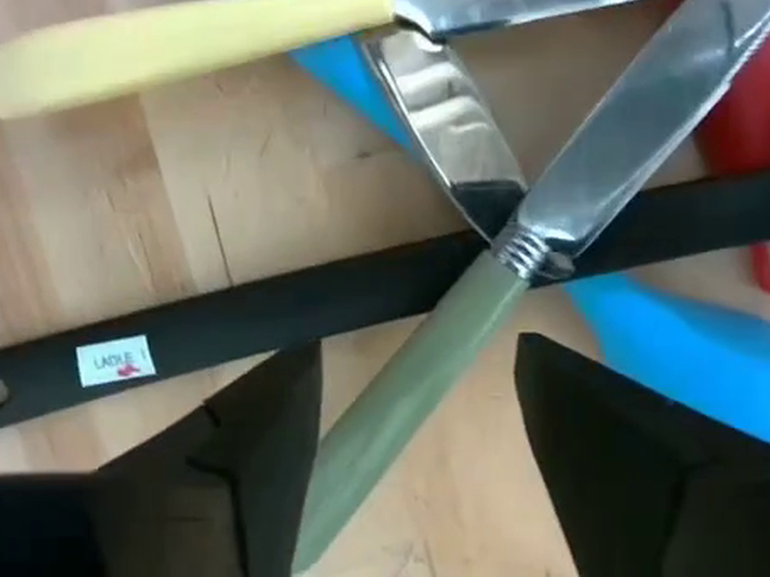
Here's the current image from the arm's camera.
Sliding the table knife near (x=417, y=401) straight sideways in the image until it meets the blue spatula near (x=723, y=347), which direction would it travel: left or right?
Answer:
right
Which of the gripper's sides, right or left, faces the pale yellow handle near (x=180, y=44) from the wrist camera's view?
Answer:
left
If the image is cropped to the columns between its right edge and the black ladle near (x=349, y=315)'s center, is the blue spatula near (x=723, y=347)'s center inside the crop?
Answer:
yes
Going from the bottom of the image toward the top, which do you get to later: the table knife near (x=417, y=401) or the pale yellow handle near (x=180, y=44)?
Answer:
the pale yellow handle
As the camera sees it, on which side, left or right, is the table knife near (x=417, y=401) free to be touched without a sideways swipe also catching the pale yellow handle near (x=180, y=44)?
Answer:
right
